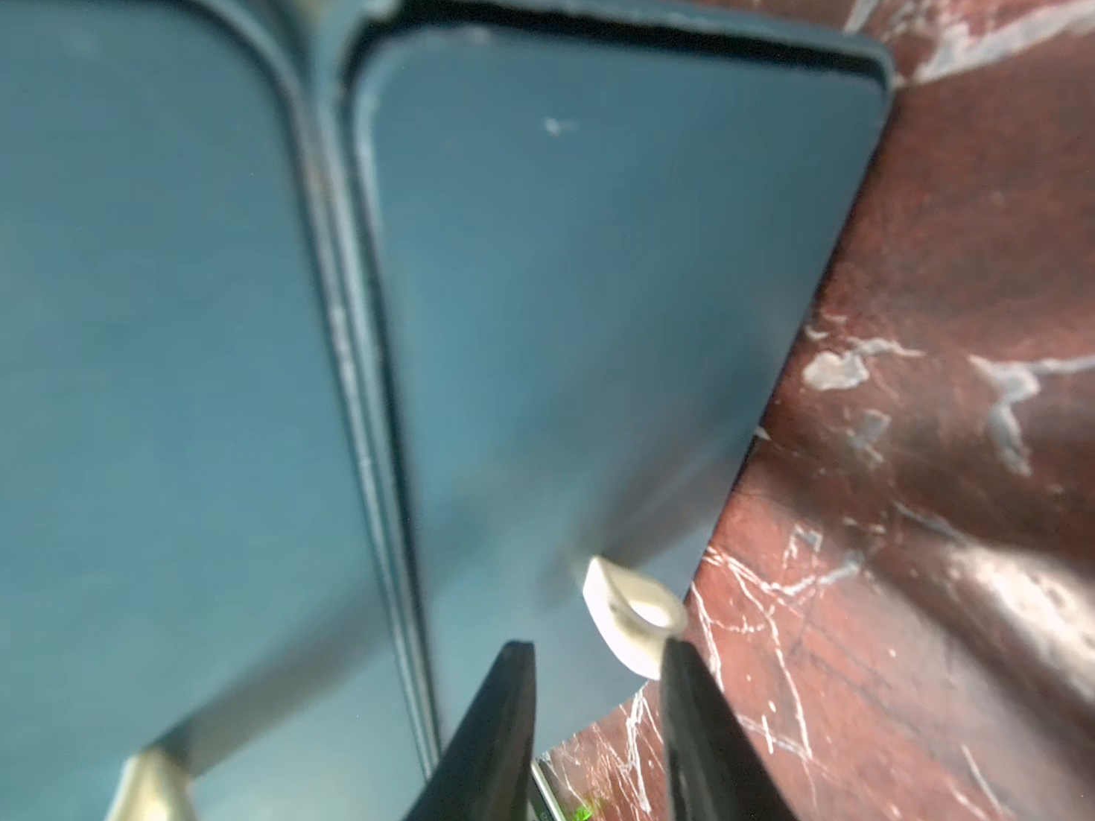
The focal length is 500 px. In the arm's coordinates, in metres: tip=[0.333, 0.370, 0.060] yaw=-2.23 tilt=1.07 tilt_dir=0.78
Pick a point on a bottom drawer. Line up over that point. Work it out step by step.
Bottom drawer: at (588, 287)
Going straight down, the gripper lands at: (636, 648)
Error right in the picture ≈ 0.007 m, after correcting for the viewing angle (in raw pixels, the point is left of the landing spot)
Error up in the picture ≈ 0.069 m
Picture right, in the arm's axes = (cos(yaw), sin(yaw)) = (cos(-2.23), sin(-2.23)) = (-0.612, -0.790)
Picture up, in the arm's axes = (-sin(yaw), cos(yaw)) = (0.790, -0.612)
Move = error right × picture right + error up × picture up = 0.007 × (-0.612, -0.790) + 0.069 × (0.790, -0.612) = (0.050, -0.048) m
Goal = tip + move = (0.333, 0.370) + (0.050, -0.048) = (0.383, 0.322) m
Distance to move = √(0.050² + (-0.048)²) = 0.069 m
Lined up already (within 0.02 m)? 0.069 ≥ 0.02, so no
